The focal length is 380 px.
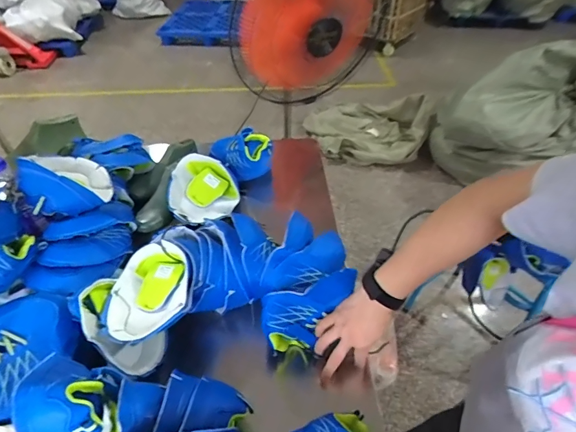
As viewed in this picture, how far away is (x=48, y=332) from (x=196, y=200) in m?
0.406

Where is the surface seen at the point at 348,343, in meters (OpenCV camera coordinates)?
(0.092, 0.194, 0.577)

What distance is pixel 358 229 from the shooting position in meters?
1.888

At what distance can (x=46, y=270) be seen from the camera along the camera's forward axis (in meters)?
0.663

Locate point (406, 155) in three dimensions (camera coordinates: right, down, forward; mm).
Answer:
(686, -349, 2175)

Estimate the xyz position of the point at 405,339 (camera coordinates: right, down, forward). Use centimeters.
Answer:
(45.1, 47.7, 145.4)

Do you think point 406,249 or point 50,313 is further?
point 50,313

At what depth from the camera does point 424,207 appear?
2046 millimetres

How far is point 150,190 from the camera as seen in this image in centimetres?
88.7

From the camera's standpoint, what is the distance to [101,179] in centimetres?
79.8

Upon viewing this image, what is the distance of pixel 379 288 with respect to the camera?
20.79 inches

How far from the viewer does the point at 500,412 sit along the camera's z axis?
266 mm

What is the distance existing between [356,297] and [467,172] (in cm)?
161.2

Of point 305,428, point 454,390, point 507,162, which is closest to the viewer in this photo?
point 305,428

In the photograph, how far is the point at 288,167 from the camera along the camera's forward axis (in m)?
1.136

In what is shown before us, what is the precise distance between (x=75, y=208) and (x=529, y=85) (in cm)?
186.8

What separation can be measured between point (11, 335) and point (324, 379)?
1.527 feet

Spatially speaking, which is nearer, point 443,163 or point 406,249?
point 406,249

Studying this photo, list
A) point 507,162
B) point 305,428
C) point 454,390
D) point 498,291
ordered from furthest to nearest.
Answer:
point 507,162 → point 454,390 → point 498,291 → point 305,428

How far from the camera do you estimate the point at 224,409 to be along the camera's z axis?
47.9 centimetres

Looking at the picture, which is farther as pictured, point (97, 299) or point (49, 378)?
point (97, 299)

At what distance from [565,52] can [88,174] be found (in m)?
1.947

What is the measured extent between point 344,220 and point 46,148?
1.324 meters
